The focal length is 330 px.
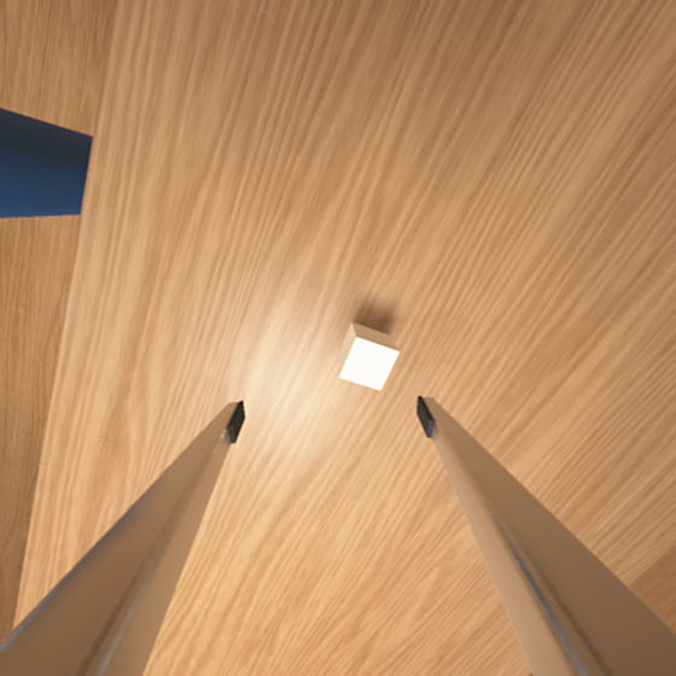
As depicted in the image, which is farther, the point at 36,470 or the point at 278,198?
the point at 36,470

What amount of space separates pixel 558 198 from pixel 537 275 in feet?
0.16

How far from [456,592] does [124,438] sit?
36.1cm

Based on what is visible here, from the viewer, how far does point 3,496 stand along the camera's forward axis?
1.18m

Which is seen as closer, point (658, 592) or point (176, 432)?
point (176, 432)

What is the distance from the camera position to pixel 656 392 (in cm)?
26.8

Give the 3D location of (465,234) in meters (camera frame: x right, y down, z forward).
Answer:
(0.082, -0.066, 0.211)

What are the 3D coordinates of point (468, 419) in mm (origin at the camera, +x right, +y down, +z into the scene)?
(106, 66, 266)

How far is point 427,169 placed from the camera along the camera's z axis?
195mm

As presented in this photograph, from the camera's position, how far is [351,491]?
28.7cm

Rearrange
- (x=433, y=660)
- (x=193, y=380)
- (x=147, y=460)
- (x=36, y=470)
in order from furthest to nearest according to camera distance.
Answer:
(x=36, y=470) → (x=433, y=660) → (x=147, y=460) → (x=193, y=380)

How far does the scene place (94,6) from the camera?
706 millimetres

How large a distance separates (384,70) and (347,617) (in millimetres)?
478

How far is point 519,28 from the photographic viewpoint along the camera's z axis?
0.17 meters

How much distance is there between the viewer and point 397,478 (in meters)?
0.28

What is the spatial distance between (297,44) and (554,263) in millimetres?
202

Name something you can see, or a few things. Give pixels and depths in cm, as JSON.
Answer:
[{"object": "cube", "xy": [366, 356], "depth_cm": 20.6}]

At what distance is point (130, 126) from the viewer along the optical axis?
17.8 centimetres
